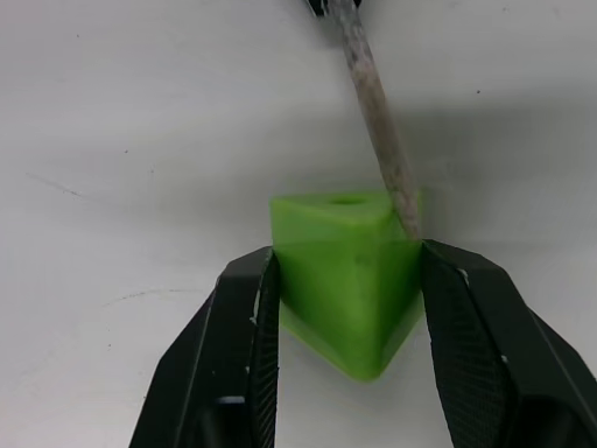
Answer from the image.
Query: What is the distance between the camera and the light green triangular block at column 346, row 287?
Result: Close to 0.080 m.
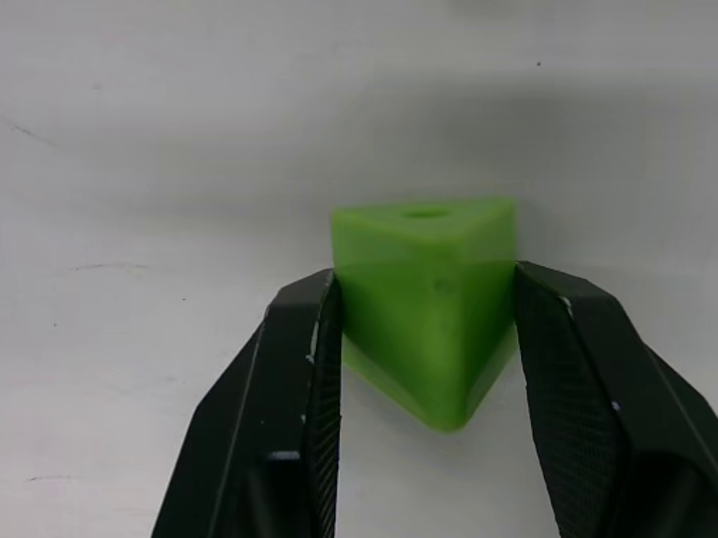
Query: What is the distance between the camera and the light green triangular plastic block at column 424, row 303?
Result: Close to 0.080 m.
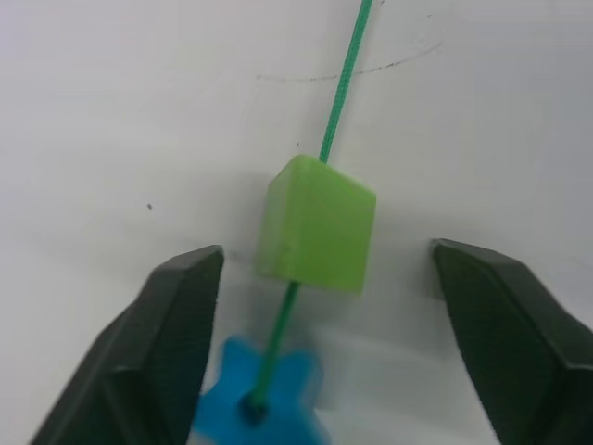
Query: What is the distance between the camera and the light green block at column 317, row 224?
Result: Close to 0.084 m.
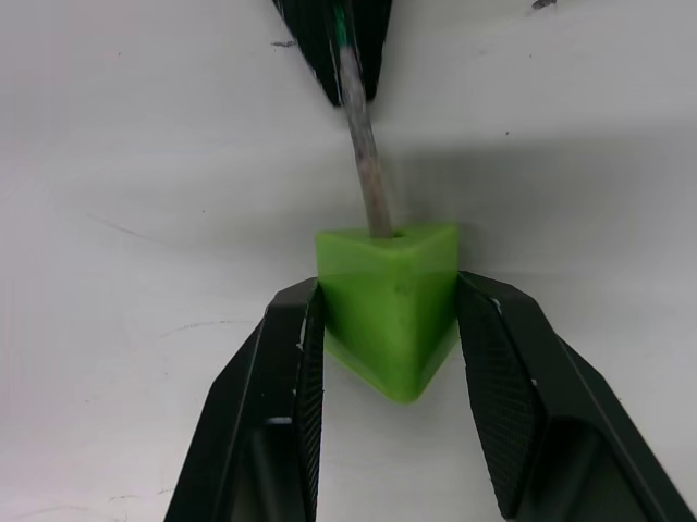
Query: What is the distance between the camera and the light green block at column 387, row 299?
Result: Close to 0.078 m.
